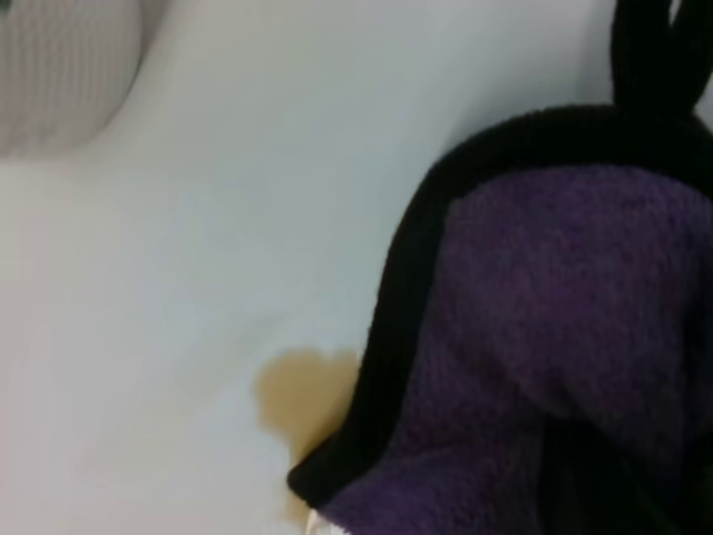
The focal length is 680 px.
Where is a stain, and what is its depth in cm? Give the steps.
Location: (302, 390)
Opposite edges: (264, 428), (356, 352)
Span in pixels = √((356 − 264)² + (428 − 352)²) = 119 px
True span ≈ 2.7 cm
Depth = focal length × true span / span in pixels = 680 × 2.7 / 119 = 15.4 cm
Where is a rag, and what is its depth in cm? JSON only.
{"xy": [558, 322], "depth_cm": 11.2}
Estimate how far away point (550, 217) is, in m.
0.114
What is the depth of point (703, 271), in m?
0.110
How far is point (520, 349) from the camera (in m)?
0.114
